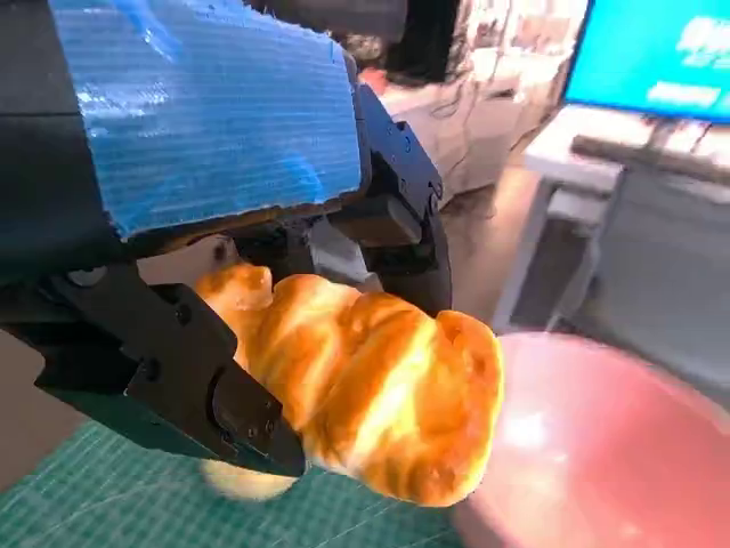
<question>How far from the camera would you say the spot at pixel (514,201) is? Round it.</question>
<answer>Approximately 305 centimetres.</answer>
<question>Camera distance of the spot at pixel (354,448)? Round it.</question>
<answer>Approximately 10 centimetres.</answer>
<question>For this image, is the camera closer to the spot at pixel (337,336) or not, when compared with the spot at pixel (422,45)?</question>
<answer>Yes.</answer>
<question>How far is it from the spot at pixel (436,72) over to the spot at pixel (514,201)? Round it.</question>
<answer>Approximately 158 centimetres.</answer>
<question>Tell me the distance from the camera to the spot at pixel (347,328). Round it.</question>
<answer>Approximately 12 centimetres.</answer>
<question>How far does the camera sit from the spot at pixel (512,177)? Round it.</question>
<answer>Approximately 353 centimetres.</answer>
